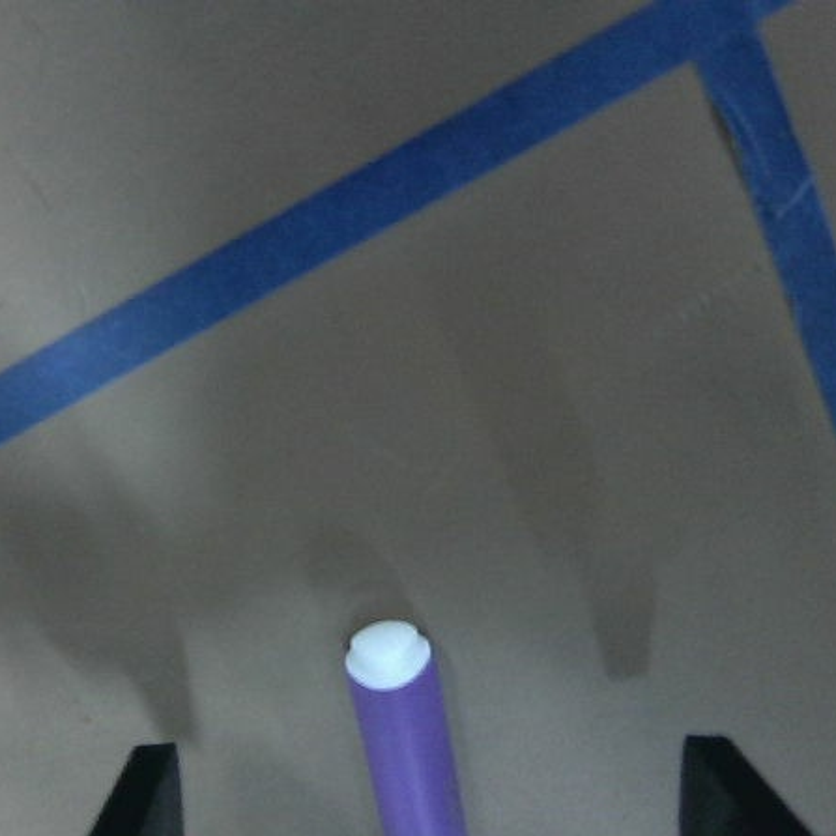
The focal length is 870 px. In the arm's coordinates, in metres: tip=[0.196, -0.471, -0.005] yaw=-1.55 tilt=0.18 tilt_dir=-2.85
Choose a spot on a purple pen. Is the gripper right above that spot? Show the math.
Purple pen: at (388, 663)
Going straight down, the gripper lands at: (425, 763)
Error right in the picture ≈ -0.008 m
Error up in the picture ≈ 0.023 m
Picture right, in the arm's axes = (cos(yaw), sin(yaw)) = (cos(-1.55), sin(-1.55)) = (0.021, -1.000)
Picture up, in the arm's axes = (-sin(yaw), cos(yaw)) = (1.000, 0.021)
Move = error right * picture right + error up * picture up = -0.008 * (0.021, -1.000) + 0.023 * (1.000, 0.021) = (0.023, 0.008) m
Target = tip + move = (0.196, -0.471) + (0.023, 0.008) = (0.219, -0.463) m
Length of the move = sqrt(0.023^2 + 0.008^2) = 0.024 m
Lined up (within 0.02 m)? 0.024 >= 0.02, so no
